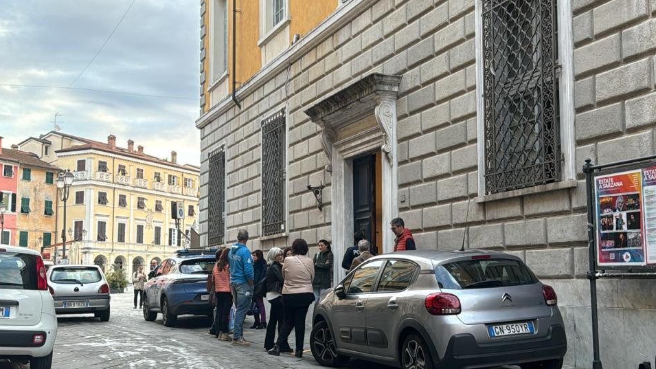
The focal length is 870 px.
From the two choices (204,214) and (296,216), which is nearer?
(296,216)

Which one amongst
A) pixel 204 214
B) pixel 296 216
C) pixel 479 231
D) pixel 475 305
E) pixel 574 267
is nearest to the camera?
pixel 475 305

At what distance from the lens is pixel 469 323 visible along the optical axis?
8554 mm

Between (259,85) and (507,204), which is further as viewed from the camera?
(259,85)

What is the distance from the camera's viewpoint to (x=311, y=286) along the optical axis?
41.6 ft

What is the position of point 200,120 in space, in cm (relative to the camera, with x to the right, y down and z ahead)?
(-397, -198, 2726)

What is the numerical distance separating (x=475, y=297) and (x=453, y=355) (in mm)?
639

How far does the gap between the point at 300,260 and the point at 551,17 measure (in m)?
4.81

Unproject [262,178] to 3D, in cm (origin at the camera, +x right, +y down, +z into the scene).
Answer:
(-160, -15, 2123)

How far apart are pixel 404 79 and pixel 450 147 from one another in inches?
77.6

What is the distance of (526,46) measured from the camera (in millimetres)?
11764

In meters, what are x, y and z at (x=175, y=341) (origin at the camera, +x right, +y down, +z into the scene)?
(-2.55, 2.62, 14.59)

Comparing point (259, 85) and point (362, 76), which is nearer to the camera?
point (362, 76)

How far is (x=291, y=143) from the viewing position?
64.2ft

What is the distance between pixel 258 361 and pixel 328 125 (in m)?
6.72

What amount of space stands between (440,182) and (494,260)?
13.9 feet

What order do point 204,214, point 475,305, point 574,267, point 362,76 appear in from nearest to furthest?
point 475,305 → point 574,267 → point 362,76 → point 204,214

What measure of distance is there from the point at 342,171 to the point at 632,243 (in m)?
8.77

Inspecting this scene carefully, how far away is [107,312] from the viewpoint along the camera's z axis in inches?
842

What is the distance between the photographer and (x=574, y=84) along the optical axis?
10.6m

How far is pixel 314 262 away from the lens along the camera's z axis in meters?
15.7

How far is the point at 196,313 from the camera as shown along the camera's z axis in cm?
1833

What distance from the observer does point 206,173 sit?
1030 inches
